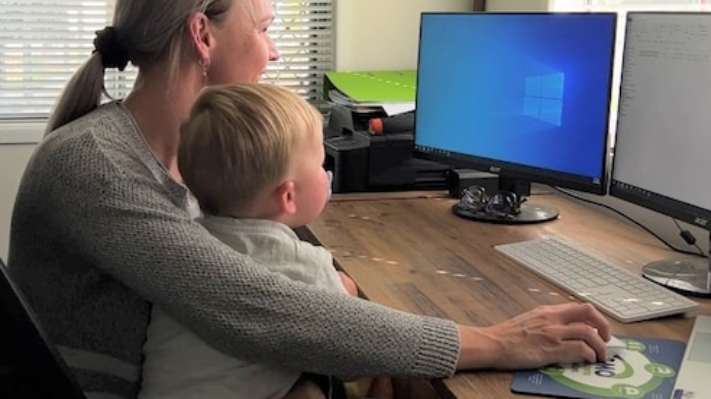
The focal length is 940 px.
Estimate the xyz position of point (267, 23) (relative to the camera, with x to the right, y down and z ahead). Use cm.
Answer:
(-14, -29, 151)

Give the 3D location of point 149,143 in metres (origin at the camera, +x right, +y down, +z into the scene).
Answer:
(-0.31, -0.08, 1.38)

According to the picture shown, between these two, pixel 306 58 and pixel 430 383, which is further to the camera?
pixel 306 58

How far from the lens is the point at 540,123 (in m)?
1.94

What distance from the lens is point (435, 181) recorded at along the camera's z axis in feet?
7.79

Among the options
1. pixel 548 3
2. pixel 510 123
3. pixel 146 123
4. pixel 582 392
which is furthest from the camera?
pixel 548 3

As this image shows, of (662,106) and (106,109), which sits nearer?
(106,109)

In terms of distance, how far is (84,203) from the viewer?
1.15m

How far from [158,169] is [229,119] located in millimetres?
120

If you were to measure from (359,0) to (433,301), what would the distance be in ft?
4.87

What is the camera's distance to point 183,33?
54.5 inches

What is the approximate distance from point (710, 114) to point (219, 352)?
867 millimetres

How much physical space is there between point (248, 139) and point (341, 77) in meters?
1.48

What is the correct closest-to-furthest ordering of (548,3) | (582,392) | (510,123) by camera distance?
(582,392), (510,123), (548,3)

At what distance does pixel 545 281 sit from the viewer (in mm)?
1600

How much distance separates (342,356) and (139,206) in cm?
31

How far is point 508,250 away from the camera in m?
1.76

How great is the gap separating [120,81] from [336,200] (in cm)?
82

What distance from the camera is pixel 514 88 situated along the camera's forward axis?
1986mm

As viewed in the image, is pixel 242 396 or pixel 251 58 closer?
pixel 242 396

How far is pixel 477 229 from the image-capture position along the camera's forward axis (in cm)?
197

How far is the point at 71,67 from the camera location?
2.58m

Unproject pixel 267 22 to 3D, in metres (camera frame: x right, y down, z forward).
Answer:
(-0.14, -0.29, 1.51)
